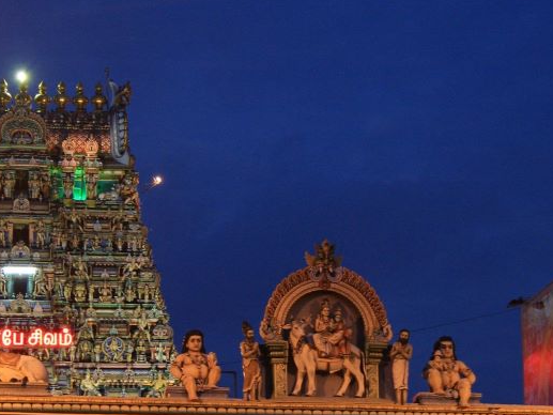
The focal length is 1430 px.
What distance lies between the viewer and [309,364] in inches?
1419

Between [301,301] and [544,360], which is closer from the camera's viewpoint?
[301,301]

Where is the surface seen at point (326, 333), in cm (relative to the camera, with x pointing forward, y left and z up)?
(3653, -129, -322)

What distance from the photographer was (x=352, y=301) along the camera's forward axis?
3716 cm

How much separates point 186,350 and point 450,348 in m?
6.72

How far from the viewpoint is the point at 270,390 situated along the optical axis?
118 feet

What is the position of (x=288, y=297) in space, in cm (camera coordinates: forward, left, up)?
(3687, -30, -234)

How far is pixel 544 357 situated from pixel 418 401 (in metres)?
30.8

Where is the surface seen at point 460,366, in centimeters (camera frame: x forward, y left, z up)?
(3634, -468, -404)

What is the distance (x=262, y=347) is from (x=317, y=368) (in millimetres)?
1519

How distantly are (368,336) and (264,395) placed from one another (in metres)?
3.09

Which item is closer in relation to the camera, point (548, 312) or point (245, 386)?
point (245, 386)

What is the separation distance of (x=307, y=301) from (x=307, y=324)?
0.69m

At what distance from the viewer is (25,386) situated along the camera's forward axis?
3415 cm

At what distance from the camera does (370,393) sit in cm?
3617

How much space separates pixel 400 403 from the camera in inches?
1398

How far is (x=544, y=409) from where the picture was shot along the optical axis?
35607 millimetres

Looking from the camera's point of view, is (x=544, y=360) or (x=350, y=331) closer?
(x=350, y=331)

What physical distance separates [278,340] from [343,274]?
8.49 ft

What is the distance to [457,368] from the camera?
36271 mm

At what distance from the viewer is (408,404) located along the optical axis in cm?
3544
